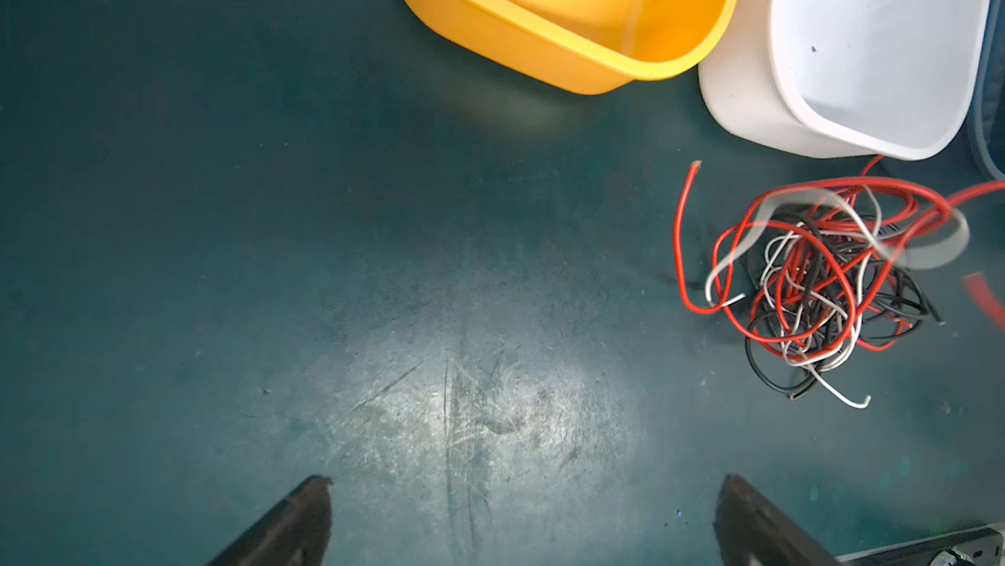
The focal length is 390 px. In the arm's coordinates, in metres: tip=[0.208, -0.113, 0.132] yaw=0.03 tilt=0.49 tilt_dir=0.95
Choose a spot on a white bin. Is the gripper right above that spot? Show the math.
White bin: pixel (837, 71)
Spot straight below the gripper: (443, 360)
Offset right in the image ≈ 0.286 m
Offset up in the image ≈ 0.175 m
Image right, in the arm's axes = (cos(yaw), sin(yaw)) = (cos(0.03), sin(0.03)) = (1.000, 0.030)
Image up, in the arm's axes = (-sin(yaw), cos(yaw)) = (-0.030, 1.000)
Move = offset right * image right + offset up * image up = 0.286 * (1.000, 0.030) + 0.175 * (-0.030, 1.000) = (0.281, 0.184) m
Target = tip + move = (0.208, -0.113) + (0.281, 0.184) = (0.489, 0.071) m
Distance to move = sqrt(0.281^2 + 0.184^2) = 0.336 m
Lined up (within 0.02 m)? 0.336 >= 0.02, so no
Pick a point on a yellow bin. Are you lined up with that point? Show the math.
Yellow bin: pixel (591, 15)
Spot straight below the gripper: (443, 360)
Offset right in the image ≈ 0.086 m
Offset up in the image ≈ 0.180 m
Image right, in the arm's axes = (cos(yaw), sin(yaw)) = (cos(0.03), sin(0.03)) = (1.000, 0.030)
Image up, in the arm's axes = (-sin(yaw), cos(yaw)) = (-0.030, 1.000)
Move = offset right * image right + offset up * image up = 0.086 * (1.000, 0.030) + 0.180 * (-0.030, 1.000) = (0.081, 0.183) m
Target = tip + move = (0.208, -0.113) + (0.081, 0.183) = (0.289, 0.070) m
Distance to move = sqrt(0.081^2 + 0.183^2) = 0.200 m
Lined up (within 0.02 m)? 0.200 >= 0.02, so no
